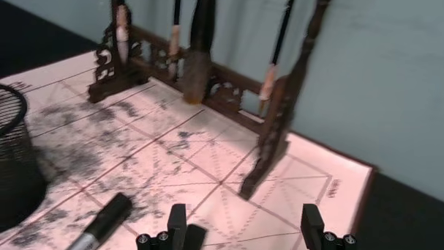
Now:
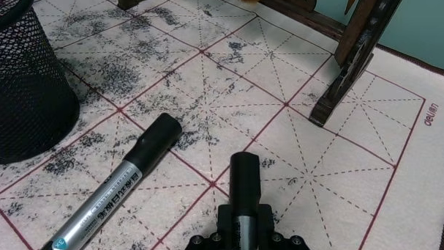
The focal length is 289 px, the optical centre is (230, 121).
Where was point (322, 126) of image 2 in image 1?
[248, 200]
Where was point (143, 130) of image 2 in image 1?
[100, 207]
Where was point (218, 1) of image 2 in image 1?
[172, 97]
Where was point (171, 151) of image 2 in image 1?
[123, 224]
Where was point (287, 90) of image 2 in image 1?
[222, 171]
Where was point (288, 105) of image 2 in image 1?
[222, 183]
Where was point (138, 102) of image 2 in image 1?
[99, 182]
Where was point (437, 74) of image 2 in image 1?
[340, 156]
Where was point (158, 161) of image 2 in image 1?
[111, 233]
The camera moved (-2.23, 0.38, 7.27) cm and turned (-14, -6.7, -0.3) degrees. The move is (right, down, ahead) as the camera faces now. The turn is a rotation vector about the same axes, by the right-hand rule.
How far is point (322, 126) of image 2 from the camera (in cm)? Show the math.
Match in image 1: (248, 200)
Lens distortion: small
Corrected for the turn = (248, 200) rotated by (14, 6.7, 0.3) degrees = (281, 128)
Parallax in x = 281 − 322 = -41 px
Pixels from centre = 281 − 230 = 51 px
Depth = (focal length × move right − pixels from centre × move ahead) ÷ parallax = (289 × (-2.23) − 51 × 7.27) ÷ (-41) = (-644.47 − 370.77) ÷ (-41) = -1015.24 ÷ (-41) = 24.8 cm
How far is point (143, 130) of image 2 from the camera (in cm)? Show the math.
Match in image 1: (100, 207)
Lens distortion: small
Corrected for the turn = (100, 207) rotated by (14, 6.7, 0.3) degrees = (143, 131)
Parallax in y = 131 − 130 = 1 px, too small to triangulate
Depth ≈ 22.6 cm
